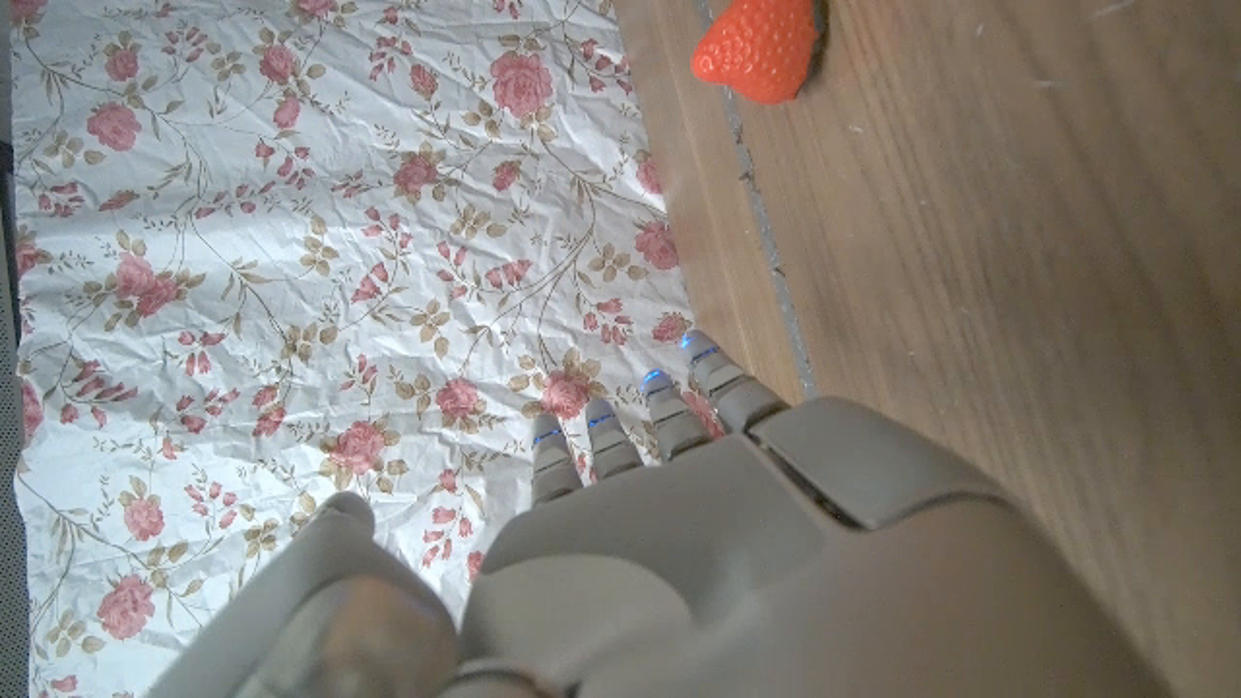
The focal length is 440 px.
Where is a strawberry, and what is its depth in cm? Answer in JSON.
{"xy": [757, 47], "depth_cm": 17.2}
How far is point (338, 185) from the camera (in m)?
0.564
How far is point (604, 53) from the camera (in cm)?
58.0
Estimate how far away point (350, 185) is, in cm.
56.3
